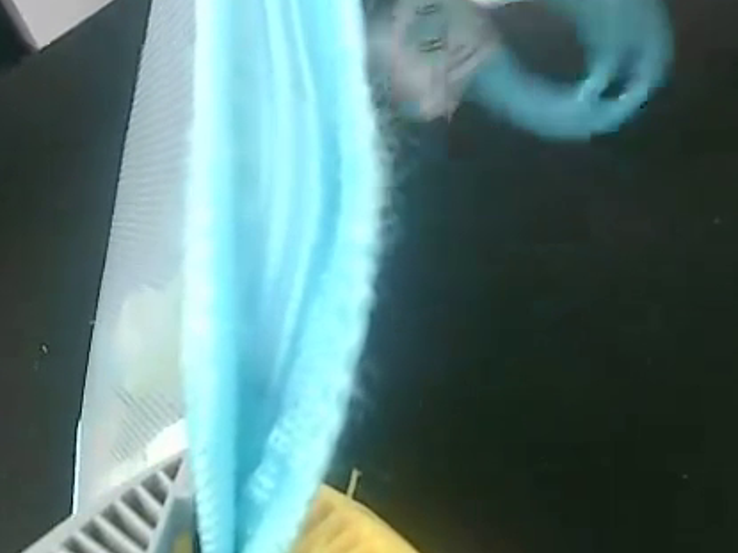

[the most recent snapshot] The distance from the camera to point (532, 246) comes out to 34.6 cm.
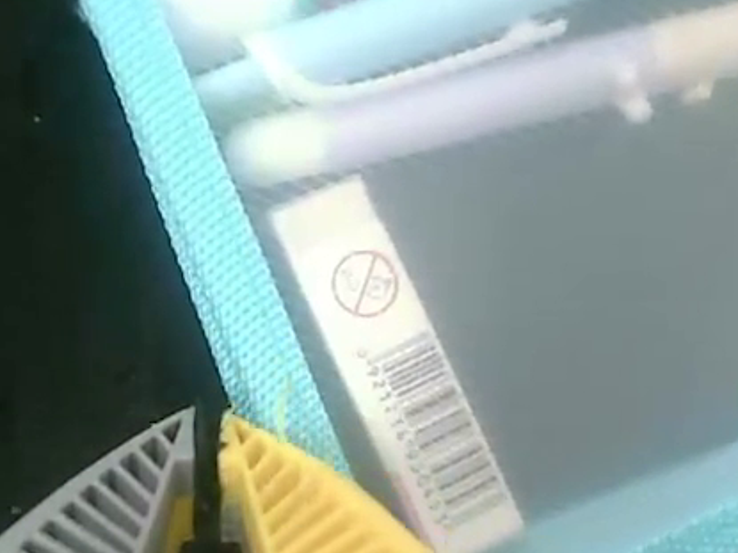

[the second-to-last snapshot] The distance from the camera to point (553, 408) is 29.3 cm.
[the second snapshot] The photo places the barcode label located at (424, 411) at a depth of 14.8 cm.
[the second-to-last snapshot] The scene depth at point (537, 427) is 29.0 cm.
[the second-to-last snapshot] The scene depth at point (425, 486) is 29.0 cm.
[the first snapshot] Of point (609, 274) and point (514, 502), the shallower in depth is point (514, 502).
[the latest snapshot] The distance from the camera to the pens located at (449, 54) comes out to 16.2 cm.
